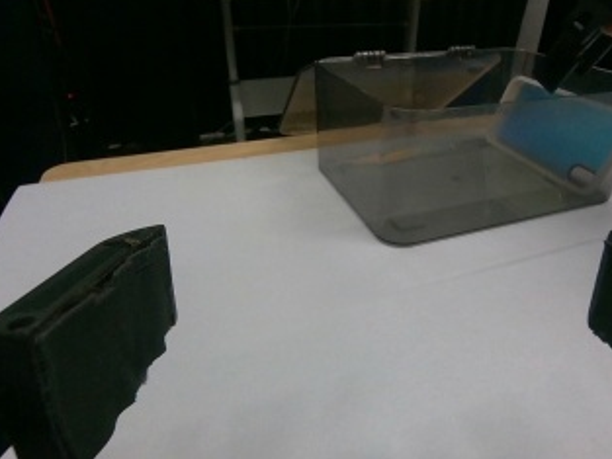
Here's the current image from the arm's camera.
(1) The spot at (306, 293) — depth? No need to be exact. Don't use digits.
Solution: Twenty-six centimetres.
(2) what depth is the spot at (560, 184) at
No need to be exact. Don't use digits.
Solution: Thirty-one centimetres.
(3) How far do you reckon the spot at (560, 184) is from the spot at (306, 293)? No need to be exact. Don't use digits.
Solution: Twenty-two centimetres.
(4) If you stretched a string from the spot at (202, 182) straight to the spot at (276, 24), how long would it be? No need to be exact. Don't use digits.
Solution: One hundred fifty centimetres.
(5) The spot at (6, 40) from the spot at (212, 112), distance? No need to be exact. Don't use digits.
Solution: Sixty-nine centimetres.
